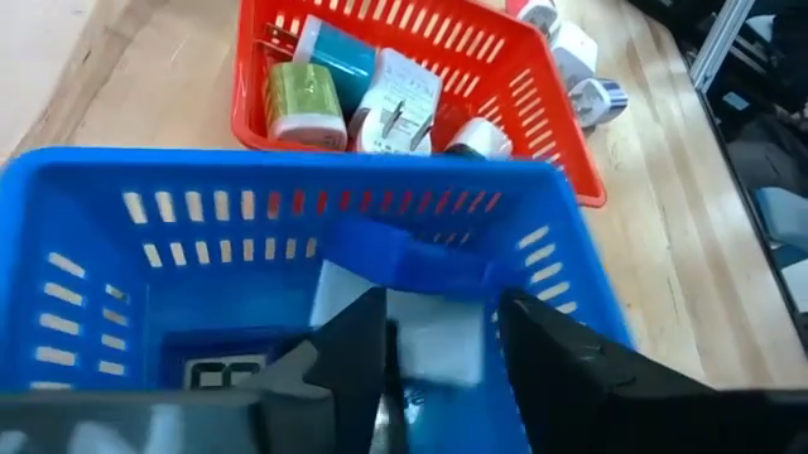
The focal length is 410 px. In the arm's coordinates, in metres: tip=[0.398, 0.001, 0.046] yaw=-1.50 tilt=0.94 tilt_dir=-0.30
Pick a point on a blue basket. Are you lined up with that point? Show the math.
Blue basket: at (76, 201)
Where the gripper would land, going straight down: (392, 332)
Gap right in the picture: about -0.090 m
Gap up in the picture: about 0.016 m
Picture right, in the arm's axes = (cos(yaw), sin(yaw)) = (cos(-1.50), sin(-1.50)) = (0.071, -0.997)
Picture up, in the arm's axes = (-sin(yaw), cos(yaw)) = (0.997, 0.071)
Move = gap right * picture right + gap up * picture up = -0.090 * (0.071, -0.997) + 0.016 * (0.997, 0.071) = (0.010, 0.091) m
Goal = tip + move = (0.398, 0.001) + (0.010, 0.091) = (0.408, 0.092) m
Length of the move = sqrt(0.010^2 + 0.091^2) = 0.092 m
Lined up (within 0.02 m)? 0.092 >= 0.02, so no
